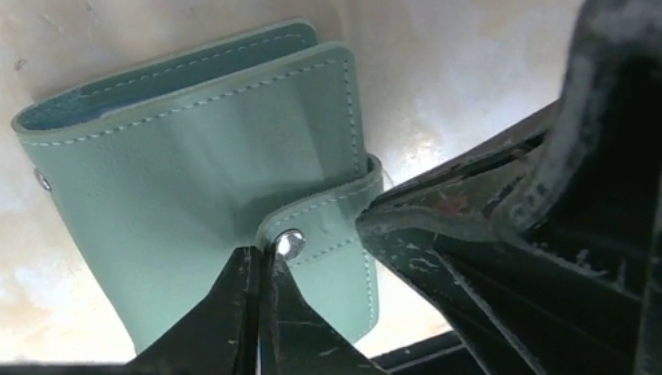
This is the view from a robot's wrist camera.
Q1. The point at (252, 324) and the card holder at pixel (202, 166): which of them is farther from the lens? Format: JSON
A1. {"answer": "card holder at pixel (202, 166)"}

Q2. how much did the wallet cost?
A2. i can't tell what it cost from a photo.

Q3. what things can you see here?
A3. i can see a green stitched wallet with a metal snap, the black gripper fingers, and the pale surface underneath.

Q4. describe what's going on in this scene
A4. a green wallet-like case with light stitching and a snapped strap is lying on a pale, shiny surface. the dark, scuffed fingers of a gripper are reaching in over it from the bottom and right, close to the snap.

